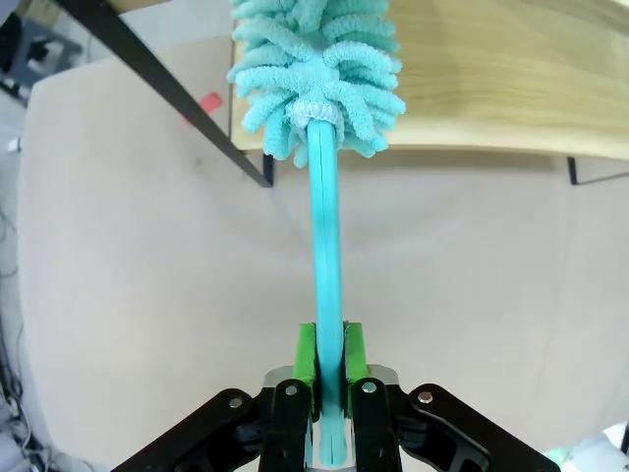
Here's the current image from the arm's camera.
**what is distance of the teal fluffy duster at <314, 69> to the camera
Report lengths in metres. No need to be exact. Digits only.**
0.12

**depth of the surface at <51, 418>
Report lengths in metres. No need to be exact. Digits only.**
0.40

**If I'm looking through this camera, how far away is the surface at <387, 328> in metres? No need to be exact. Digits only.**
0.39

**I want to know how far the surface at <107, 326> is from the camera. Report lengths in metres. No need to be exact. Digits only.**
0.40

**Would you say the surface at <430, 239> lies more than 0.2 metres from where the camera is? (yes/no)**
yes

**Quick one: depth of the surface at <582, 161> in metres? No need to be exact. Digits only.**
0.39

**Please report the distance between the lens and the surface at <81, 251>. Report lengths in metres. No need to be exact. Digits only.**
0.40

